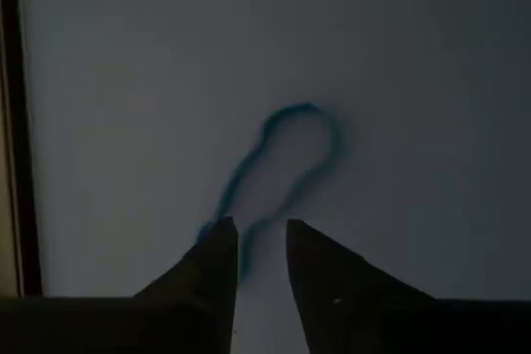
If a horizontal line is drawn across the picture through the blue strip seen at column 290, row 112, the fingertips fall below it.
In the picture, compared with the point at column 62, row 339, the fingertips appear higher.
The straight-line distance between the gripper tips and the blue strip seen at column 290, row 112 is 12 cm.
